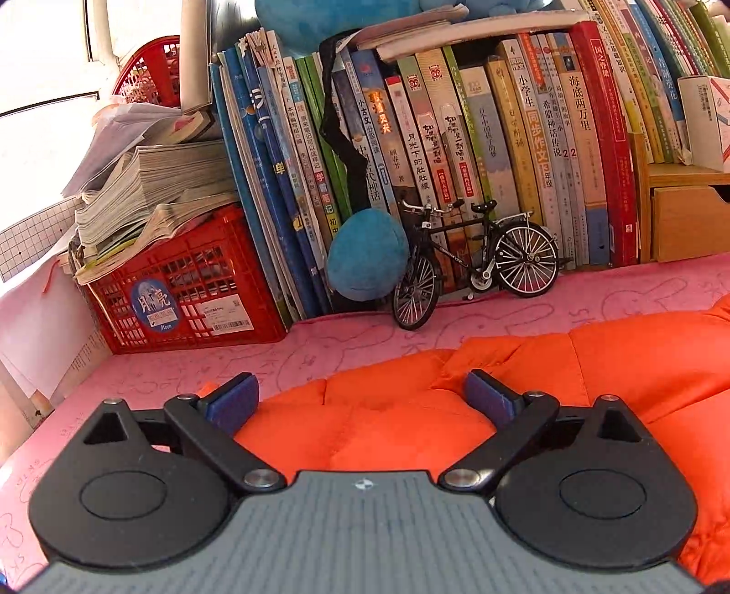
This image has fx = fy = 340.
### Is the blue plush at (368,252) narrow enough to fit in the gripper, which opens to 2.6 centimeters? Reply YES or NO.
NO

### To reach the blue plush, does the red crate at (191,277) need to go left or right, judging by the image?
right

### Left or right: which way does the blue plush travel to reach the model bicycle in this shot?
right

